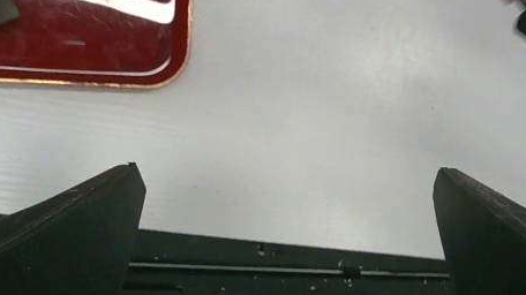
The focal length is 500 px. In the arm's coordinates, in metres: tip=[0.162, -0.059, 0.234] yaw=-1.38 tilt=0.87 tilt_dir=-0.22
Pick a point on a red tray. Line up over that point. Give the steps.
Red tray: pixel (99, 32)
Going straight down, the gripper lands at: (163, 109)
Error right in the picture ≈ -0.042 m
Error up in the picture ≈ 0.054 m
Picture right, in the arm's axes = (cos(yaw), sin(yaw)) = (cos(-1.38), sin(-1.38)) = (0.190, -0.982)
Picture up, in the arm's axes = (-sin(yaw), cos(yaw)) = (0.982, 0.190)
Move = error right × picture right + error up × picture up = -0.042 × (0.190, -0.982) + 0.054 × (0.982, 0.190) = (0.045, 0.052) m
New position = tip + move = (0.162, -0.059) + (0.045, 0.052) = (0.207, -0.007) m
Distance to move = √(0.045² + 0.052²) = 0.069 m
Lined up before the move (within 0.02 m)? 0.069 ≥ 0.02, so no
